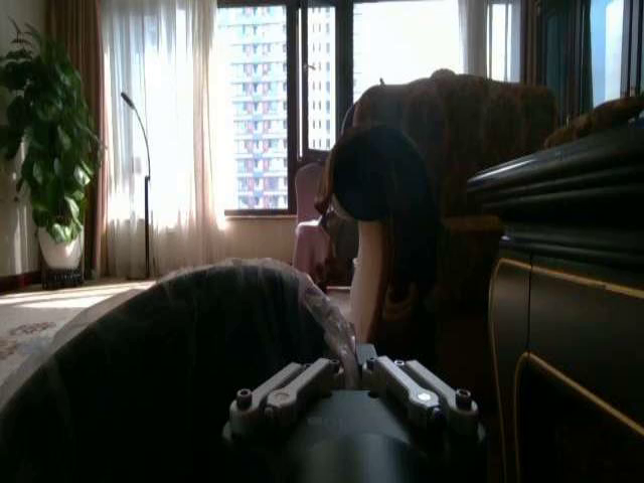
> What's the length of the vector from point (472, 365) to the pale liner bag at (201, 333), in m? Return JSON.
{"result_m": 0.89}
> How far away does the pale liner bag at (201, 333) sit from the point where this was shot, in m? Return JSON.
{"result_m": 0.24}
> Work out which of point (127, 44) and point (472, 365) is closer to the camera. Return JSON.
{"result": "point (472, 365)"}
> Quick one: depth of point (282, 239), in m? Return JSON.
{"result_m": 3.54}
> In this picture, how far from the camera is point (185, 226), in m? Return JSON.
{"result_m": 3.48}
